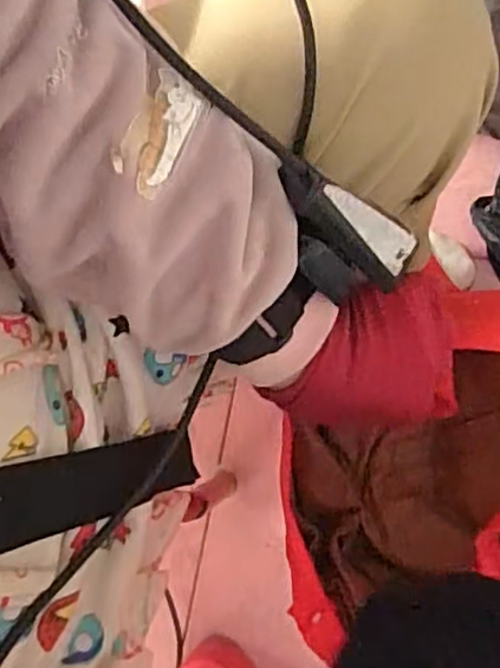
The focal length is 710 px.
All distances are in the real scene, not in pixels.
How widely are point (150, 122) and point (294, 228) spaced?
0.243 ft

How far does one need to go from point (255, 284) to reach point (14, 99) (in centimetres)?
10.6

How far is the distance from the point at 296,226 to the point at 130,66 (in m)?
0.09

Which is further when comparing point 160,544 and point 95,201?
point 160,544

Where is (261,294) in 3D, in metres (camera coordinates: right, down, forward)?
(0.005, -0.017, 0.279)

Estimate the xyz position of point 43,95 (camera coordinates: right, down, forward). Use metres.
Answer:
(-0.062, -0.074, 0.219)

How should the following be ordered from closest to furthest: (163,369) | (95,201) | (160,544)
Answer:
(95,201) < (163,369) < (160,544)

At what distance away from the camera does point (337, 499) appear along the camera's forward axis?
0.49 meters

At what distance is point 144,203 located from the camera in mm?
247

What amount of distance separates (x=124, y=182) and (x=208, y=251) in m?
0.04

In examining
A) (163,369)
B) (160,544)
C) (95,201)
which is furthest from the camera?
(160,544)

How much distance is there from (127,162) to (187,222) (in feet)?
0.11

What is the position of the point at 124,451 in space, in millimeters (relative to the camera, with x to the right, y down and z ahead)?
(-56, 51, 356)

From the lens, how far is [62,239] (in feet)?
0.85

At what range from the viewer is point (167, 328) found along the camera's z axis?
29.3 centimetres

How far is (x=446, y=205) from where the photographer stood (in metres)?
0.72

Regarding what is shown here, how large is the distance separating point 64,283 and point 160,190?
0.209 ft

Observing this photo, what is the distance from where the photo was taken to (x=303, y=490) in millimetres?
497

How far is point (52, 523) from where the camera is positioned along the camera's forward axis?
1.056 ft

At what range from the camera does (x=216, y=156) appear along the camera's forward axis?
0.851 ft

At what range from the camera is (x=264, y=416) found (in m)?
0.75
